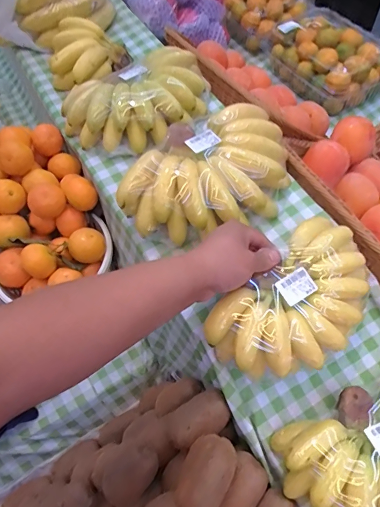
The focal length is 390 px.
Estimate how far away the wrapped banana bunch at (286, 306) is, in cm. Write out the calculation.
Edge pixels: (218, 359), (352, 232)
Actual span ≈ 20.6 cm
Span in pixels = sqrt((352 - 218)^2 + (359 - 232)^2) = 185 px
Distance = focal length * actual span / span in pixels = 390 * 20.6 / 185 = 43.4 cm
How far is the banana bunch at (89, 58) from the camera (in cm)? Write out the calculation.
Edge pixels: (49, 58), (130, 57)
Actual span ≈ 12.6 cm
Span in pixels = sqrt((130 - 49)^2 + (58 - 57)^2) = 81 px
Distance = focal length * actual span / span in pixels = 390 * 12.6 / 81 = 60.7 cm
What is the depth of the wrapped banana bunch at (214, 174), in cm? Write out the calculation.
Edge pixels: (116, 199), (285, 150)
Actual span ≈ 22.3 cm
Span in pixels = sqrt((285 - 116)^2 + (199 - 150)^2) = 176 px
Distance = focal length * actual span / span in pixels = 390 * 22.3 / 176 = 49.4 cm
